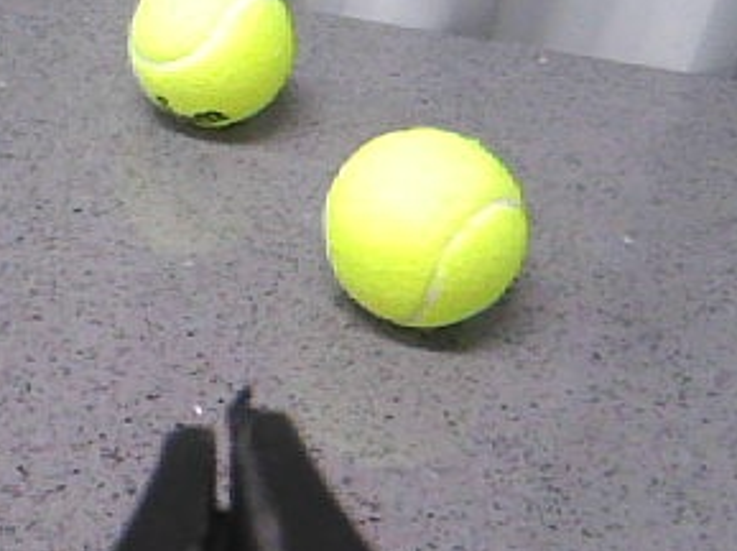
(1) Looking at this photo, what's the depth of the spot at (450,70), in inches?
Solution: It's 24.0 in away.
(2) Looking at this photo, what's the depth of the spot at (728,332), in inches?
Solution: It's 18.7 in away.
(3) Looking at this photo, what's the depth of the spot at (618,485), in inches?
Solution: It's 15.6 in away.
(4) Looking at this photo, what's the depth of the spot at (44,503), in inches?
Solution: It's 13.4 in away.
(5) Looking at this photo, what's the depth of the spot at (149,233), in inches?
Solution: It's 17.7 in away.
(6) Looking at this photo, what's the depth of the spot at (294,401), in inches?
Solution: It's 15.5 in away.
